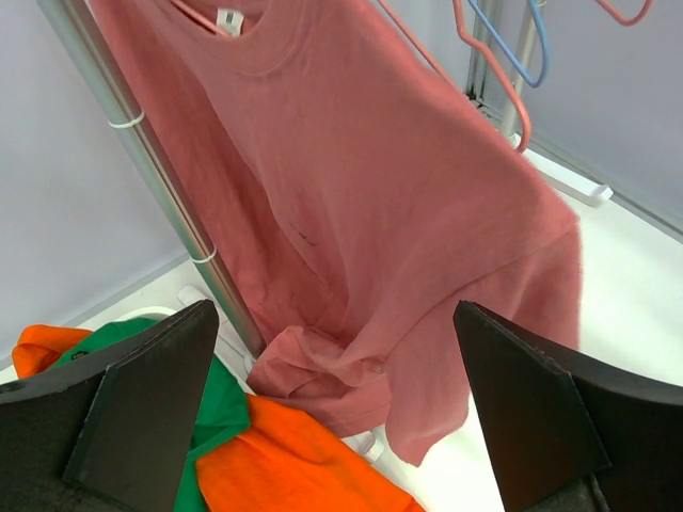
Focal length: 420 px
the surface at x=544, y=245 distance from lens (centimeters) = 15.4
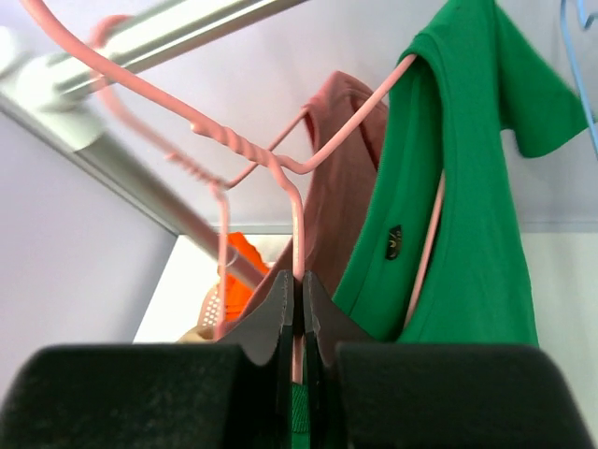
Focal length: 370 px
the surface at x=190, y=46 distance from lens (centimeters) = 15.4
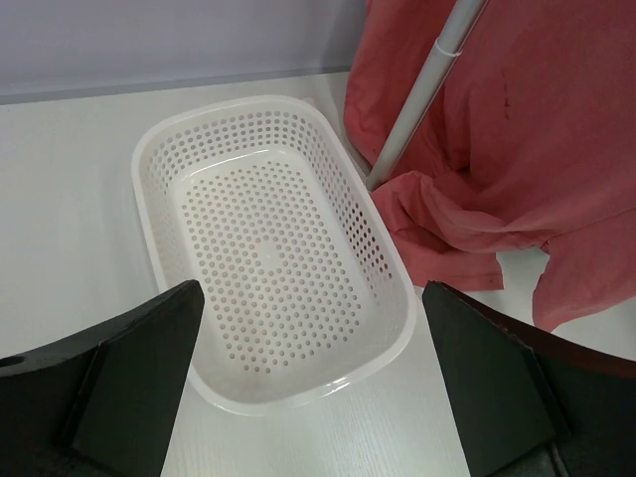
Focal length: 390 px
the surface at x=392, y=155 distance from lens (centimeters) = 43.5
